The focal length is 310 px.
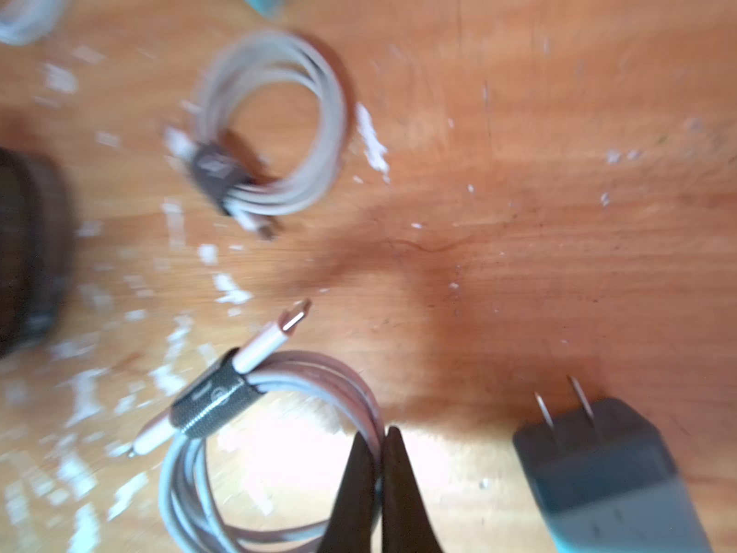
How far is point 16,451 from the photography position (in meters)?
0.185

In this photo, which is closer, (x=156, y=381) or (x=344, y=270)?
(x=344, y=270)

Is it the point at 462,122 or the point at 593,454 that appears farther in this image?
the point at 462,122

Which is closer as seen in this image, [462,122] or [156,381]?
[462,122]

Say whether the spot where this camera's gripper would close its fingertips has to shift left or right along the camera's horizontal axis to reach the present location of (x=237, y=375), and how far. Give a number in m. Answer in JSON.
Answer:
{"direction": "left", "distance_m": 0.041}

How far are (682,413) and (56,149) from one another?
0.311m

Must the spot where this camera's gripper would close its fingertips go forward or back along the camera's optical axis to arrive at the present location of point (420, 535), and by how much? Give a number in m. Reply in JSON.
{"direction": "back", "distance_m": 0.036}

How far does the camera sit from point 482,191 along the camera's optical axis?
0.122m

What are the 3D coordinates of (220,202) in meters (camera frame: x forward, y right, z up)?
(0.130, -0.061, 0.029)

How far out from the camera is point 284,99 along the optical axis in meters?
0.141

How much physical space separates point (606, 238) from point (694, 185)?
3.3cm

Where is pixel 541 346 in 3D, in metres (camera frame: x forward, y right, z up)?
(0.118, 0.067, -0.025)

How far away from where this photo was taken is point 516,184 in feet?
0.390

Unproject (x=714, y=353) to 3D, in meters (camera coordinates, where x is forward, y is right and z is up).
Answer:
(0.105, 0.122, -0.025)

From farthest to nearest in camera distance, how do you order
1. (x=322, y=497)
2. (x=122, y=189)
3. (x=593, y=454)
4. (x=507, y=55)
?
(x=122, y=189)
(x=322, y=497)
(x=507, y=55)
(x=593, y=454)

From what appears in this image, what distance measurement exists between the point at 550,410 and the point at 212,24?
0.219 m

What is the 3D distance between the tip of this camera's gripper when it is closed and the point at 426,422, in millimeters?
40

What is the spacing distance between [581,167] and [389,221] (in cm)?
7.6

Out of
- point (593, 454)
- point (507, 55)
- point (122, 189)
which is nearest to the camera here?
point (593, 454)

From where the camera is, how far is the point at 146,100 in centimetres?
15.9

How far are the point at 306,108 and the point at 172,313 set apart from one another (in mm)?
113

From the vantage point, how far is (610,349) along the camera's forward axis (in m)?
0.113

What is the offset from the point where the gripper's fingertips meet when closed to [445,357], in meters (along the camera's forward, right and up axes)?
(0.030, 0.028, 0.018)

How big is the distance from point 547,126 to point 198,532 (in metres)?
0.179

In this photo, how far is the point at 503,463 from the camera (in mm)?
122

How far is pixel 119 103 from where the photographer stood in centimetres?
16.3

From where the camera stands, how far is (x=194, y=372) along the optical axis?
156mm
